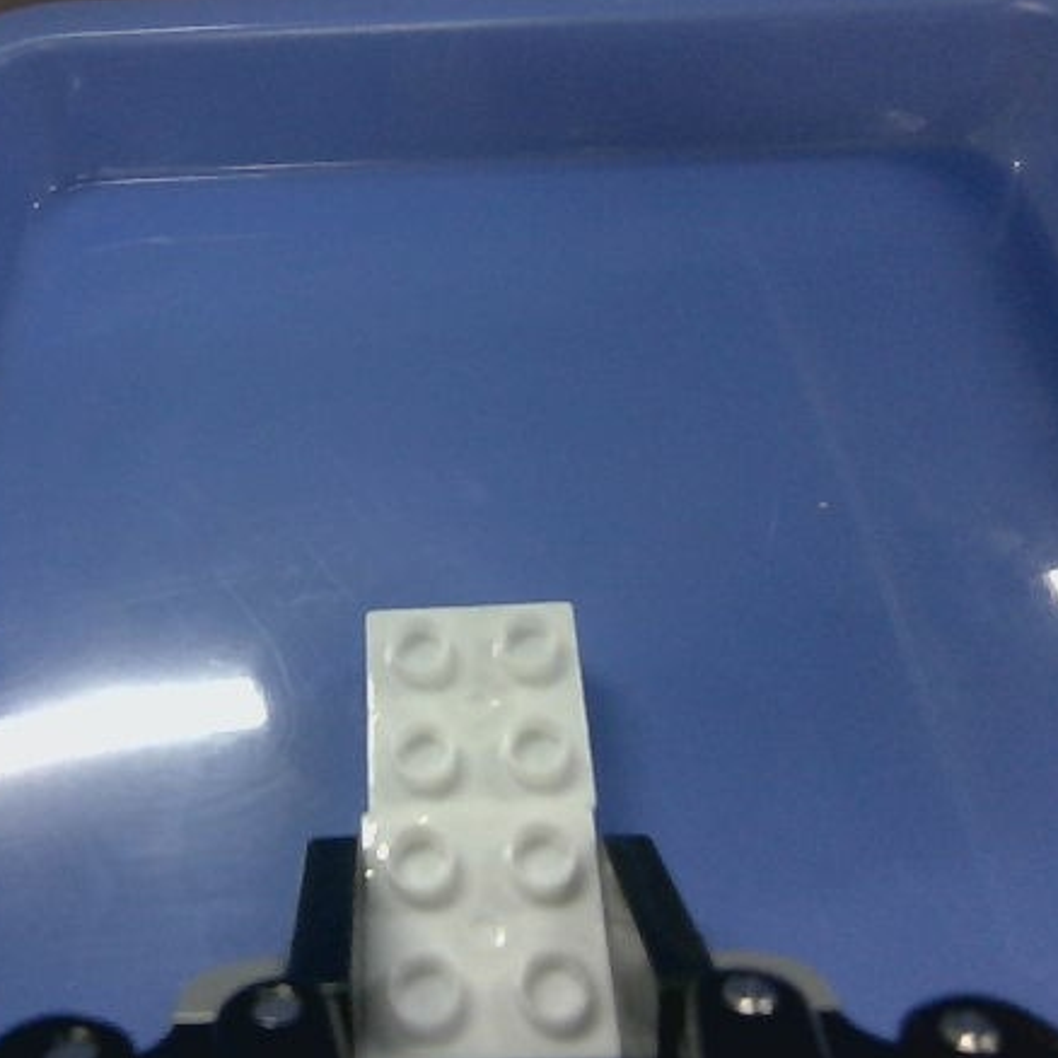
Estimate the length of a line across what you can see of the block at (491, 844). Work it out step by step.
Actual size ≈ 3.1 cm
Edges: (359, 851), (598, 840)
Size in the image = √((598 − 359)² + (851 − 840)²) = 239 px
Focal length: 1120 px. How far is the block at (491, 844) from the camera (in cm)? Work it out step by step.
Distance from the camera = focal length × actual size / size in the image = 1120 × 3.1 / 239 = 14.5 cm
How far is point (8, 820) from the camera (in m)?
0.18
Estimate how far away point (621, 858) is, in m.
0.15
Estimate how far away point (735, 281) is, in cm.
23.2
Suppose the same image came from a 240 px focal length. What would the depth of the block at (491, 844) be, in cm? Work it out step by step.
Distance from the camera = focal length × actual size / size in the image = 240 × 3.1 / 239 = 3.1 cm
